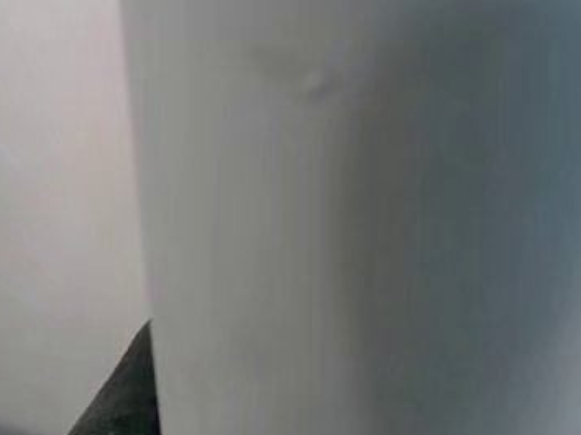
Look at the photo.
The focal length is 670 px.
In this image, the depth of the leg located at (406, 207) is roughly 5.7 centimeters.
From the look of it, point (274, 327) is 6.0 centimeters from the camera.
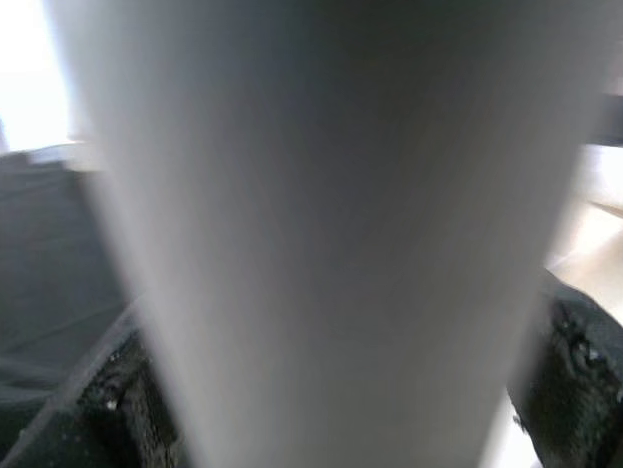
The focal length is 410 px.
In this image, the depth of point (174, 142) is roughly 4.2 centimeters.
From the look of it, point (209, 20) is 3.6 centimeters from the camera.
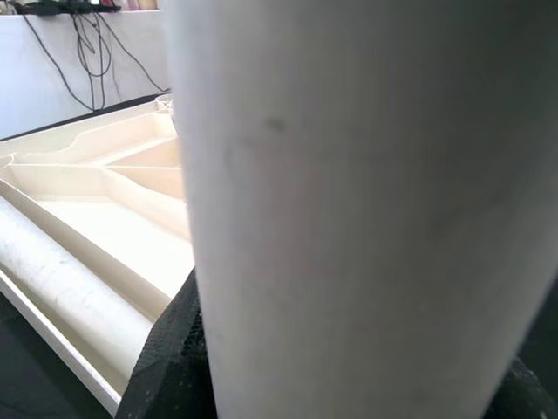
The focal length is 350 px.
In this image, the depth of the leg located at (349, 210) is roughly 5.1 centimeters.
From the look of it, point (374, 358) is 5.9 centimeters from the camera.
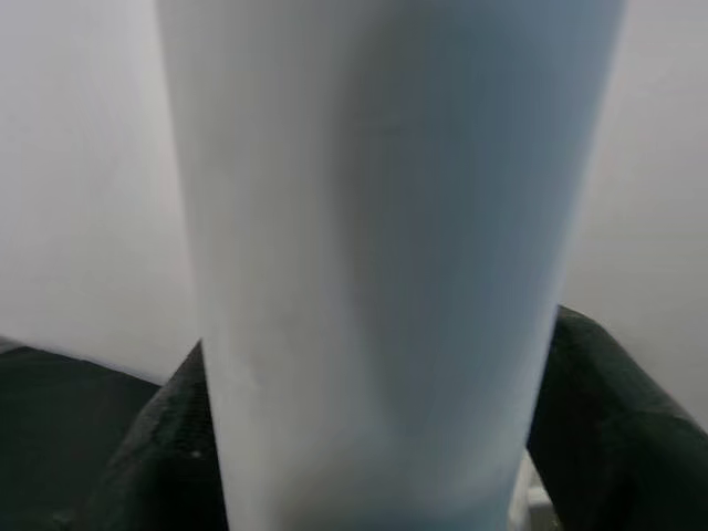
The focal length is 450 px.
In this image, the depth of the leg located at (386, 276) is roughly 5.7 centimeters.
From the look of it, point (566, 315) is 7.9 centimeters from the camera.
